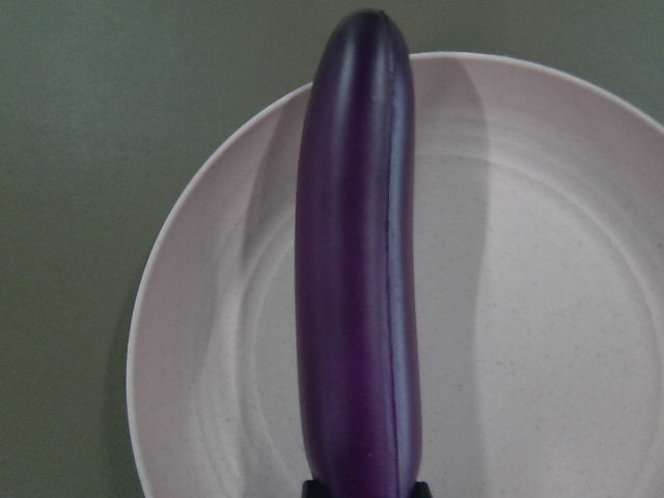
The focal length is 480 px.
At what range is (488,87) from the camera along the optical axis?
0.191 m

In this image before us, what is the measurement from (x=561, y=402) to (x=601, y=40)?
0.161 meters

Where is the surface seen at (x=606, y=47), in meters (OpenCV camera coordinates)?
(0.124, -0.093, 0.218)

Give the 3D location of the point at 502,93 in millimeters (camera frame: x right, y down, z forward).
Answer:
(67, -62, 191)

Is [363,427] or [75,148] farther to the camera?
[75,148]

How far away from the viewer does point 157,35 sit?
233 mm

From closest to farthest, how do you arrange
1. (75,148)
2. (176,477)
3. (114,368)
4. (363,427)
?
(363,427), (176,477), (114,368), (75,148)

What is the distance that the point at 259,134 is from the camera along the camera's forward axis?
186mm

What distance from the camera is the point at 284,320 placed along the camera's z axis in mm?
194

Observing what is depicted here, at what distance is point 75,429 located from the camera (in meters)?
0.201

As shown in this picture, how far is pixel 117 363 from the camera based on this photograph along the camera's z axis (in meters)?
0.203

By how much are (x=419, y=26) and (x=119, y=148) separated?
15.0cm

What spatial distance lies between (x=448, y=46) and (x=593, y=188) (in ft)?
0.297

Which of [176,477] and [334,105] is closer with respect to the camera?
[334,105]

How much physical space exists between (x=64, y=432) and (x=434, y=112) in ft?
0.666

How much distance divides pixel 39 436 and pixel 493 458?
18.5 centimetres

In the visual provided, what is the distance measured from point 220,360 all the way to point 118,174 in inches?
3.90

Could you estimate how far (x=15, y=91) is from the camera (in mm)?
232

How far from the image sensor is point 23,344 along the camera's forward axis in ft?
0.686

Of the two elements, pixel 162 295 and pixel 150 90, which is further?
pixel 150 90

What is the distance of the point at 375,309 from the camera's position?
5.30 inches

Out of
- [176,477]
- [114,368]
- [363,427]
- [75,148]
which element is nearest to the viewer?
[363,427]

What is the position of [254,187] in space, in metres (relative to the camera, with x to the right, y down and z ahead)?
(-0.031, -0.026, 0.191)
